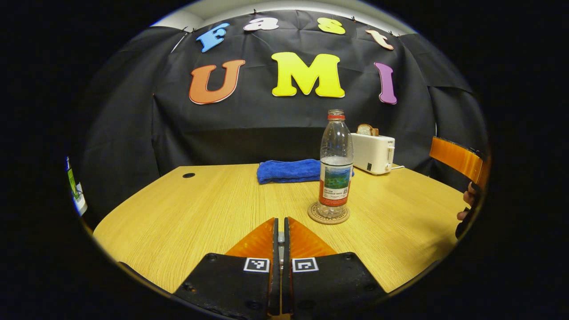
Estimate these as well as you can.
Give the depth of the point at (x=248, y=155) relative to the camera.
It's 24.2 inches away.
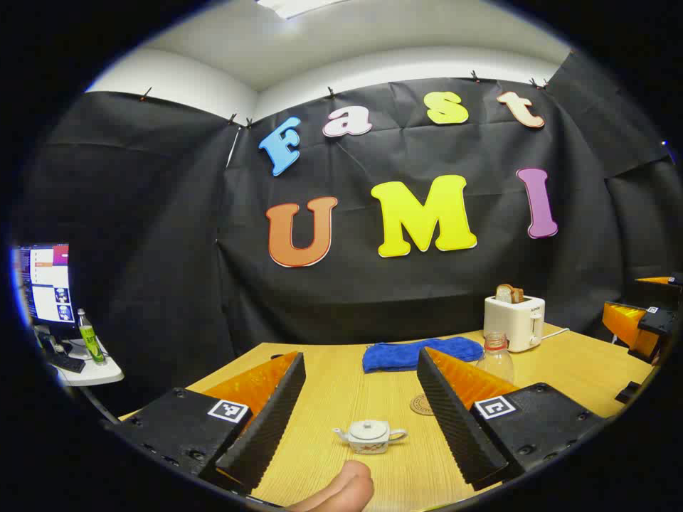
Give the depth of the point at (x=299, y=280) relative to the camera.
It's 31.9 inches away.
